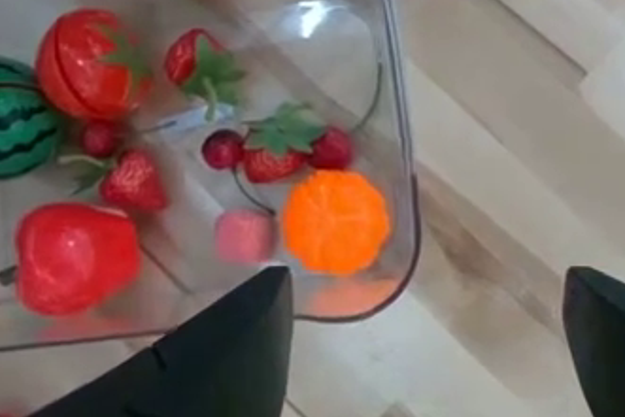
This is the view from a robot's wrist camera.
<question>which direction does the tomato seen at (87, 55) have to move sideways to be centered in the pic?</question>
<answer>right</answer>
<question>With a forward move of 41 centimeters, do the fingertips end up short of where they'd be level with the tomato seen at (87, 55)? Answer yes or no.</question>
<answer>no</answer>
